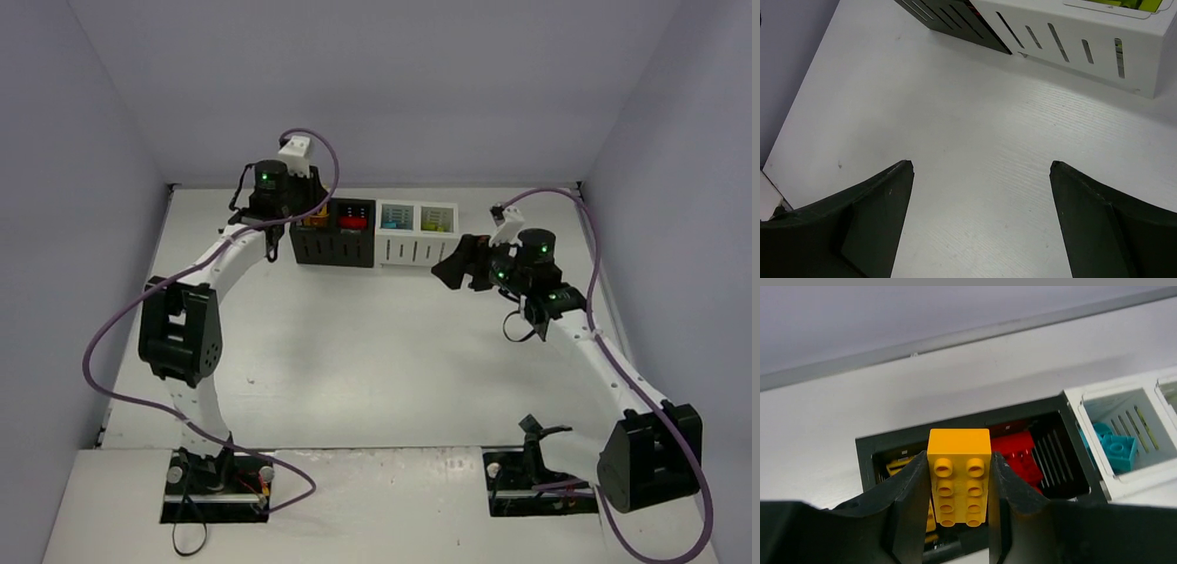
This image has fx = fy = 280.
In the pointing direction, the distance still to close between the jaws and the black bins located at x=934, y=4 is 26.1 cm.
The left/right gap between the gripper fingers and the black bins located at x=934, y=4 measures 6.0 cm to the left.
